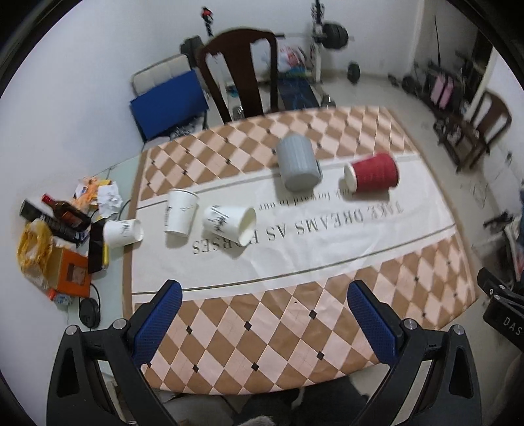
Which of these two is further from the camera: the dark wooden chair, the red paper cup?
The dark wooden chair.
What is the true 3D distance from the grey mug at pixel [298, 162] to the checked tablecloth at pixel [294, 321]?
29.2 centimeters.
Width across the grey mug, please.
8.0 centimeters.
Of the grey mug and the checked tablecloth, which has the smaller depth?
The checked tablecloth.
